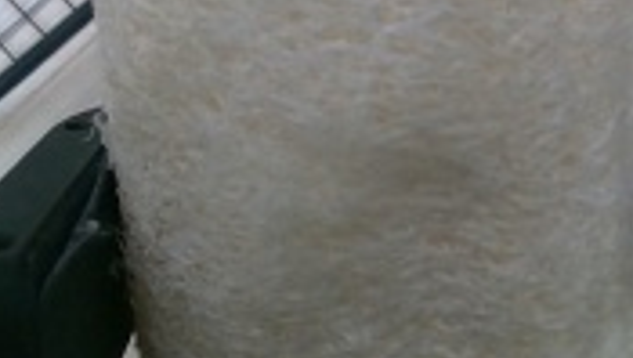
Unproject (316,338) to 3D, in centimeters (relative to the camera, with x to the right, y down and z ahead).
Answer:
(0.0, 1.4, 7.2)

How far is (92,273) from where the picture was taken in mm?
78

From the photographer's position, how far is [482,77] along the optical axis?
6.3 centimetres

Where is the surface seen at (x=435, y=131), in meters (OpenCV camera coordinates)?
(0.010, -0.004, 0.064)

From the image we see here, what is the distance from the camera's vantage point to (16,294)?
6.8cm

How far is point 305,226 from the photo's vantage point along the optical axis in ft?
0.225

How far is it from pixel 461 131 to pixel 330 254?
0.051ft

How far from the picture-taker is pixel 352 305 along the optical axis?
7.0 centimetres

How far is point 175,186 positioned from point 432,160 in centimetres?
2.3

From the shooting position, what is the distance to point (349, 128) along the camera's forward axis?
6.5cm

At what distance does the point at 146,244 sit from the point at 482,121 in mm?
35

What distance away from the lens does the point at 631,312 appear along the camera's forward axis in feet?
0.240

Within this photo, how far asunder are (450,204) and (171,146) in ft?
0.082

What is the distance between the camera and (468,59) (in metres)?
0.062

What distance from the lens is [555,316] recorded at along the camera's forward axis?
7.0cm

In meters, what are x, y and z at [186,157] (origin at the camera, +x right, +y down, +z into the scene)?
(-0.012, -0.002, 0.070)

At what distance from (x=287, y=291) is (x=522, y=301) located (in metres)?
0.021
